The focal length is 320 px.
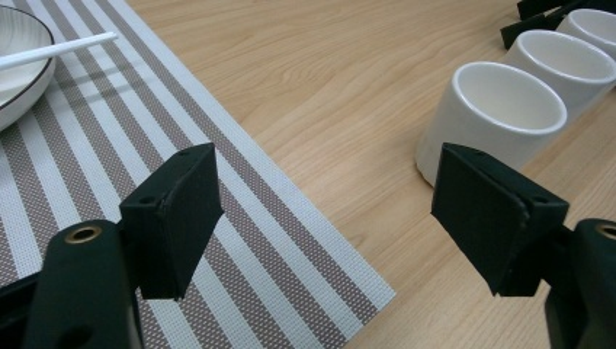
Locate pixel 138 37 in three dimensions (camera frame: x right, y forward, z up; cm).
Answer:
(-16.3, 30.2, 13.3)

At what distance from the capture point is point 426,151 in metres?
0.207

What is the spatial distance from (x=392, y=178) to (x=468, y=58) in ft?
0.654

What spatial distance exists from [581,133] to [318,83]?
232mm

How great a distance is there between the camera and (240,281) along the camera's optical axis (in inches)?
6.60

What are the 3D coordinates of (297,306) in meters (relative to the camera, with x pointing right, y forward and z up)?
(-0.006, 0.163, -0.068)

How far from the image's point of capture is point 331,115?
0.255 m

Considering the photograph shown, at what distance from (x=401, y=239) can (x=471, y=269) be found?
0.043 meters

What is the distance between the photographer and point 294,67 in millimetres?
292

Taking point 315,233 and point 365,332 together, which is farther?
point 315,233

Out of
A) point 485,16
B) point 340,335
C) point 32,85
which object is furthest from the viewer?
point 485,16

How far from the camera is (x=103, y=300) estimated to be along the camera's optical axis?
0.051 m

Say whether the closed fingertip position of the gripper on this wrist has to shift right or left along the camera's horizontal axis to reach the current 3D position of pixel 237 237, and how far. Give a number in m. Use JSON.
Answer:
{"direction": "left", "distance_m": 0.046}

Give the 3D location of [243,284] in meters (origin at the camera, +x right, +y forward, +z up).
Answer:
(-0.034, 0.167, -0.058)

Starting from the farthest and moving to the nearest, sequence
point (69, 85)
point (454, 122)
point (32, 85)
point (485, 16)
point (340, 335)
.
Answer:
point (485, 16), point (69, 85), point (32, 85), point (454, 122), point (340, 335)

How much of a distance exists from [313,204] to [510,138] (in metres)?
0.115

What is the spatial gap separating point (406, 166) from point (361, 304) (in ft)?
0.348

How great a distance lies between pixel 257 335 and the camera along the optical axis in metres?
0.153

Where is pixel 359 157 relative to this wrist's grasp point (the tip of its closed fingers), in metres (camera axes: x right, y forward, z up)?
(0.033, 0.122, 0.008)

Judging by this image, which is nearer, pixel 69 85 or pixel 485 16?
pixel 69 85

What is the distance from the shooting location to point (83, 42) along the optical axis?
0.756 ft

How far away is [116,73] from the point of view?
0.265 metres

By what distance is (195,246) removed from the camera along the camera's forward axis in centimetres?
8.3

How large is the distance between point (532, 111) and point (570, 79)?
3.2cm

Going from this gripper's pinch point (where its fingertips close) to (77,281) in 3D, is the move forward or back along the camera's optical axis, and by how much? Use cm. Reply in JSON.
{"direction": "back", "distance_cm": 5.3}

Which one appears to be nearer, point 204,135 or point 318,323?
point 318,323

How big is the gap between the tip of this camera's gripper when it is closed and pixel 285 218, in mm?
93
